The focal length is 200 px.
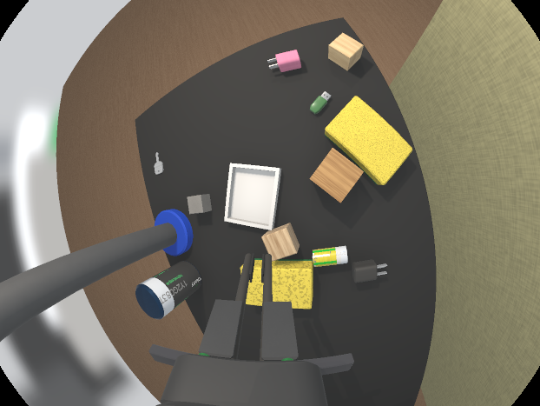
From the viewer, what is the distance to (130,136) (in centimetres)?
154.2

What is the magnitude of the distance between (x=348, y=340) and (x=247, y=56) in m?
0.56

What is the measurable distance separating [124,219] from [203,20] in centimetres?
217.5

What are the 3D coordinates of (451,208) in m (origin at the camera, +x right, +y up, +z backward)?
(0.609, -0.017, -0.456)

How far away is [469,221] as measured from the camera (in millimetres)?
367

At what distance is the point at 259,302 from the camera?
280mm

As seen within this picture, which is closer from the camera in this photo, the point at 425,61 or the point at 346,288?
the point at 346,288

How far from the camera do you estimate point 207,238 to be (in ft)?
1.10

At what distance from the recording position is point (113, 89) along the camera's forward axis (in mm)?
1610

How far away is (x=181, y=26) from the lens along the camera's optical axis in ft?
4.27

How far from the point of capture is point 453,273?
18.67 inches

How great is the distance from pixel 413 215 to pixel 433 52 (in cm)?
45.7

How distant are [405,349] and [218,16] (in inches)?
93.80

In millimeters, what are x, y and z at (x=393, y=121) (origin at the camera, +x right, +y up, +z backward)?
(189, 125, -240)

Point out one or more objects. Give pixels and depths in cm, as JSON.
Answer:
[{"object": "sponge", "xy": [285, 282], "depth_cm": 26.6}, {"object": "cube", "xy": [336, 175], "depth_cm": 22.7}, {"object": "block", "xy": [280, 242], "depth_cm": 26.2}, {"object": "tray", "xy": [252, 195], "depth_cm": 30.3}, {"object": "battery", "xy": [330, 256], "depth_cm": 26.1}, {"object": "charger", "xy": [366, 270], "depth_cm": 24.6}]

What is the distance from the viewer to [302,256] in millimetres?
296

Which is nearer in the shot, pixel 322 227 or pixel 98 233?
pixel 322 227

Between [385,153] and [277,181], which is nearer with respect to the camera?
[385,153]
